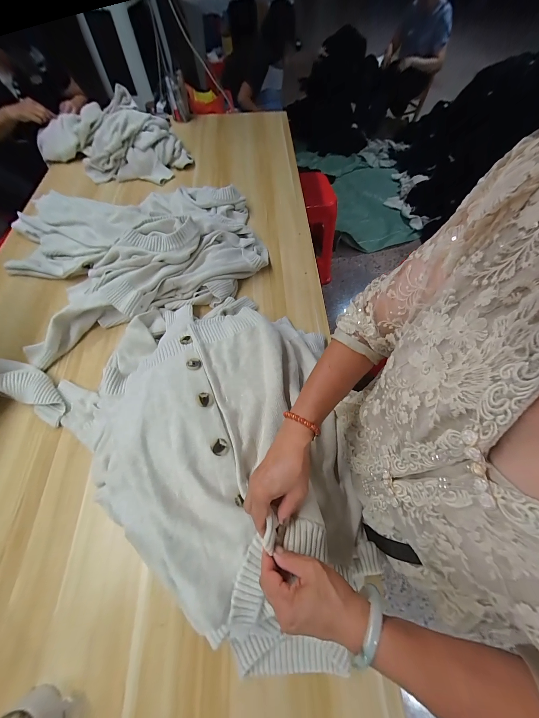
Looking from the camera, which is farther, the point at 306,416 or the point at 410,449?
the point at 306,416

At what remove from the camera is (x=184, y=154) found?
1040 millimetres

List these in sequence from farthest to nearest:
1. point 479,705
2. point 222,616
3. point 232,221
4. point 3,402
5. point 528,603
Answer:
point 232,221 → point 3,402 → point 222,616 → point 479,705 → point 528,603

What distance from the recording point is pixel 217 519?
0.37 metres

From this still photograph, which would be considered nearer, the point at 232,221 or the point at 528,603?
the point at 528,603

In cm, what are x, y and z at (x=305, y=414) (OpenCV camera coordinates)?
(4.8, 7.5, 34.4)

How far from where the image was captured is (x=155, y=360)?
516 mm

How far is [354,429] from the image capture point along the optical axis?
44.2 cm

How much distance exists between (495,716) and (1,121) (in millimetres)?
1892

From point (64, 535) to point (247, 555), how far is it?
438 millimetres

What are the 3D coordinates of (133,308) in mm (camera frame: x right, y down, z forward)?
(-346, -129, 650)

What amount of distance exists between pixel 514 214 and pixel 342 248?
1785 millimetres

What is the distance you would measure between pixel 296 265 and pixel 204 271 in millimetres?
281

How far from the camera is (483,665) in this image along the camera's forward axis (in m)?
0.23

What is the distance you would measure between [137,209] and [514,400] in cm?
100.6

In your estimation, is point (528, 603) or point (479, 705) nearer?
point (528, 603)

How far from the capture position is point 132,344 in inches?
24.19

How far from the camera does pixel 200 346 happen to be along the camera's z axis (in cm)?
51.7

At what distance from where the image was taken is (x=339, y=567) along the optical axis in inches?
15.33

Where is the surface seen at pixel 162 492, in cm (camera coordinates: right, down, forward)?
(-15.9, 19.7, 37.8)

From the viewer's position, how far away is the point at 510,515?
0.17 metres

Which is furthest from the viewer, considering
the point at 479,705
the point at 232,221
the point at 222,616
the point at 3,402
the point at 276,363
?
the point at 232,221

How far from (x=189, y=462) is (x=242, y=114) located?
1.72m
